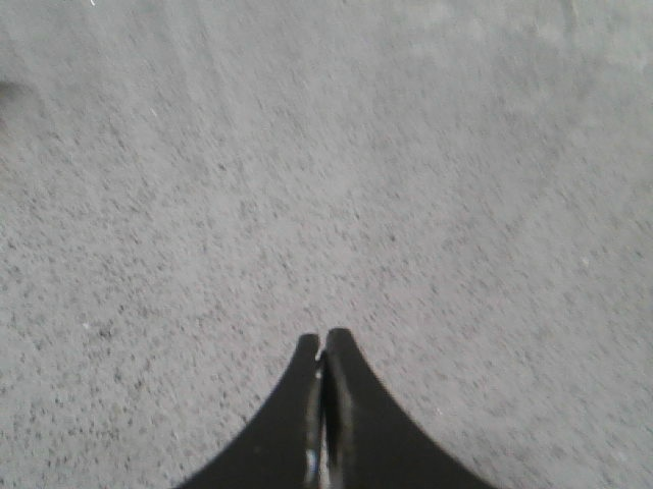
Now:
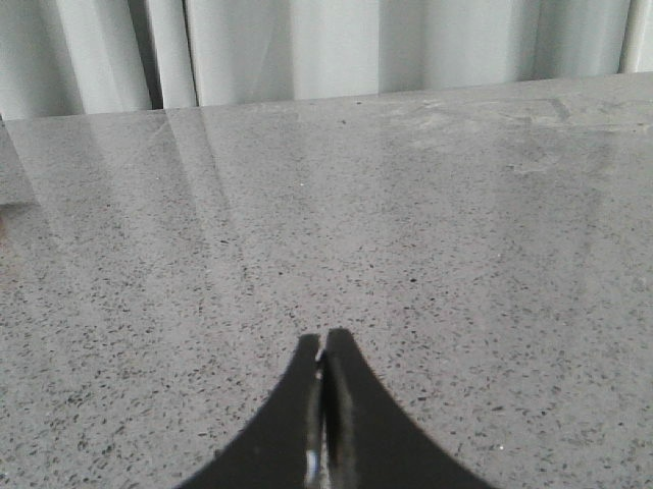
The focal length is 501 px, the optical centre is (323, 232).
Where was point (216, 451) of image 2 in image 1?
[225, 393]
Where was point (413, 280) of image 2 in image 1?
[393, 239]
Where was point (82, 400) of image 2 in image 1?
[111, 335]
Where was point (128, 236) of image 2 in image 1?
[127, 147]
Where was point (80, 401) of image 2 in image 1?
[109, 336]
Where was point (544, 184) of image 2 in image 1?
[529, 131]
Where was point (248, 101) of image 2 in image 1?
out of view
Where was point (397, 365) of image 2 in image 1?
[369, 327]
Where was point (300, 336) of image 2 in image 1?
[292, 289]
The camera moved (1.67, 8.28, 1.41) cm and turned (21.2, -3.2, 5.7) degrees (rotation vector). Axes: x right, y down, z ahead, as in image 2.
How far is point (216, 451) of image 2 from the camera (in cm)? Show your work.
Match in image 1: (225, 393)
Lens distortion: small
Without the rotation = (225, 393) rotated by (-21.2, 3.2, -5.7) degrees = (266, 645)
Shift in y = 645 - 451 = 194 px
Pixels from centre = 645 - 232 = 413 px
Depth = (focal length * move down - pixels from centre * move ahead) / shift = (501 * 8.28 - 413 * 1.41) / 194 = (4148.28 - 582.33) / 194 = 3565.95 / 194 = 18.4 cm
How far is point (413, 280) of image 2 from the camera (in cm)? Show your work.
Match in image 1: (393, 239)
Lens distortion: small
Without the rotation = (393, 239) rotated by (-21.2, 3.2, -5.7) degrees = (439, 426)
Shift in y = 426 - 280 = 146 px
Pixels from centre = 426 - 232 = 194 px
Depth = (focal length * move down - pixels from centre * move ahead) / shift = (501 * 8.28 - 194 * 1.41) / 146 = (4148.28 - 273.54) / 146 = 3874.74 / 146 = 26.5 cm
